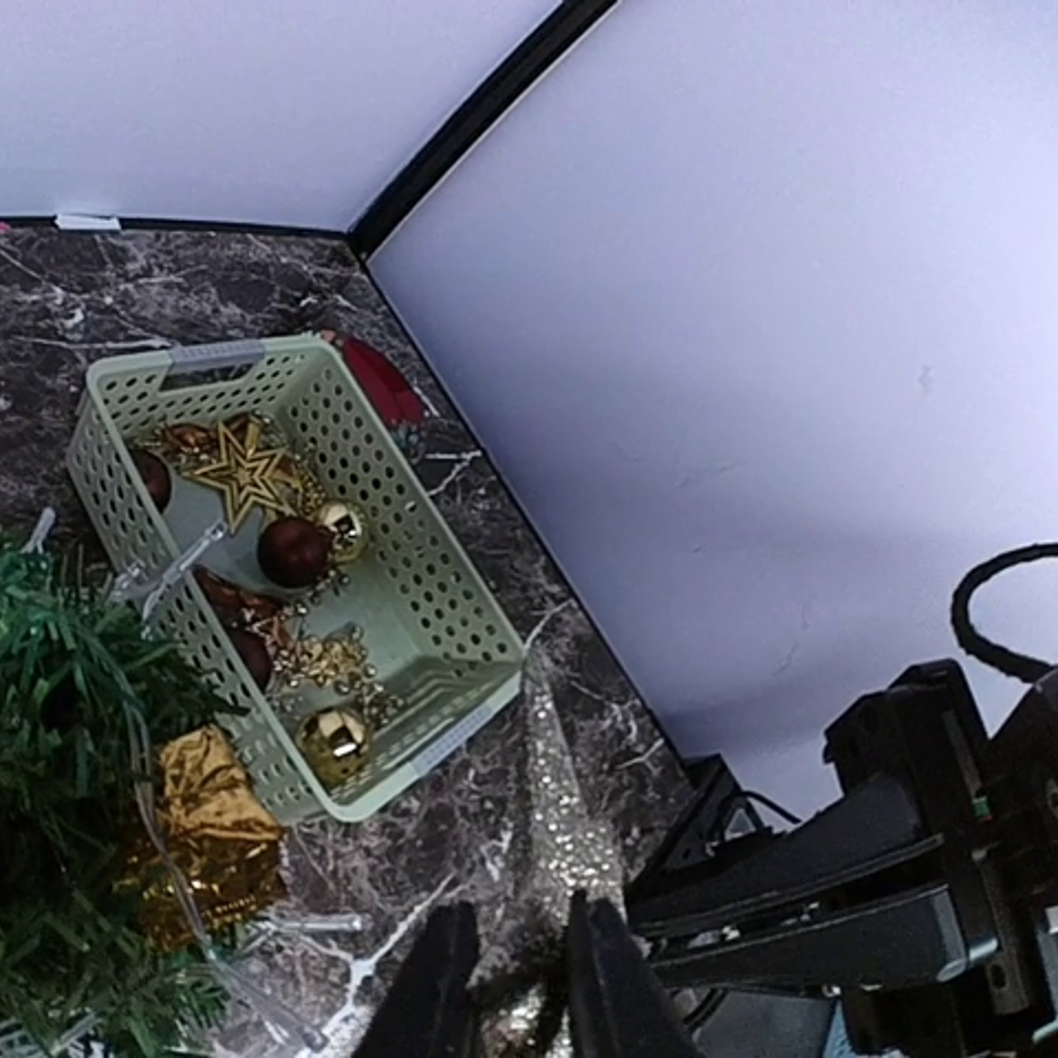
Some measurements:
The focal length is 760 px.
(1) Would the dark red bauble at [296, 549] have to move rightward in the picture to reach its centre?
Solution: yes
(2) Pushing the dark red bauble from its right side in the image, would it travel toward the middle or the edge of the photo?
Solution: the edge
